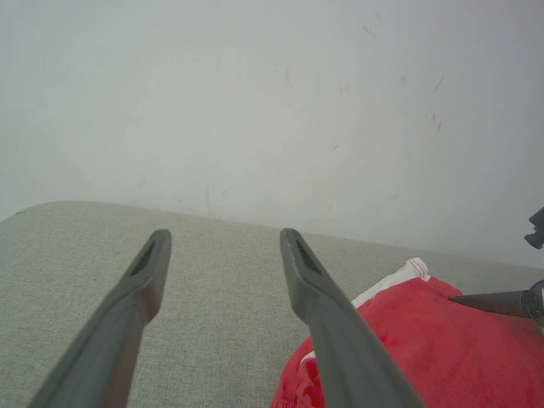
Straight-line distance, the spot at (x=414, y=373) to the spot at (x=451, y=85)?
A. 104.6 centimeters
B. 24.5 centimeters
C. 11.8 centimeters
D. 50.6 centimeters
D.
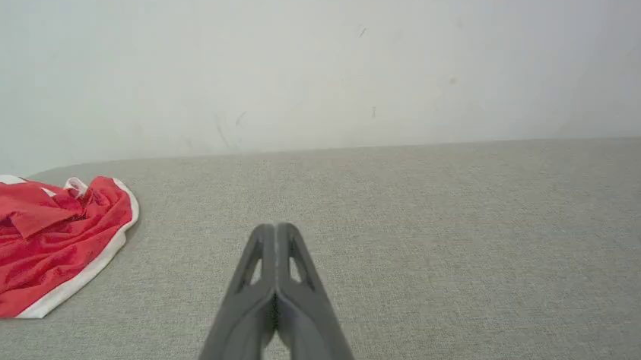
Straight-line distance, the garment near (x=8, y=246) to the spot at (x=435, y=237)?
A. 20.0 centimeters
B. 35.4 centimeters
B.
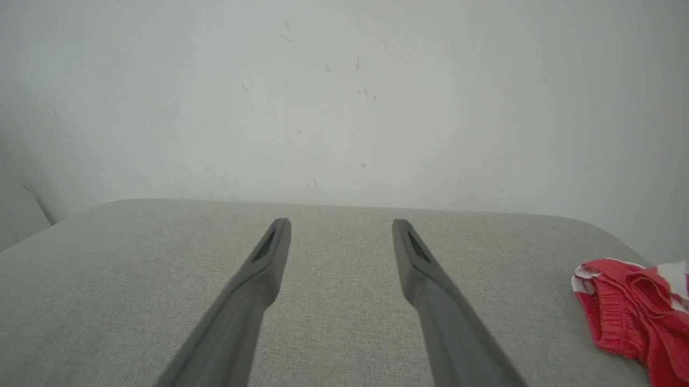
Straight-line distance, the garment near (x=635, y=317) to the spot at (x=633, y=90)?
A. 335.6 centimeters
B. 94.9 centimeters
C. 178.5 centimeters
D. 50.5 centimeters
D.
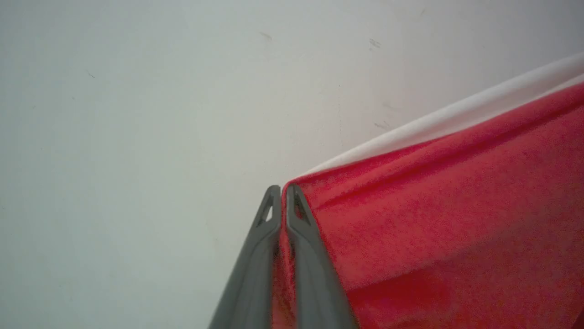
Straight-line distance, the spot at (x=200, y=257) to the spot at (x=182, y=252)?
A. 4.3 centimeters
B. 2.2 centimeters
B.
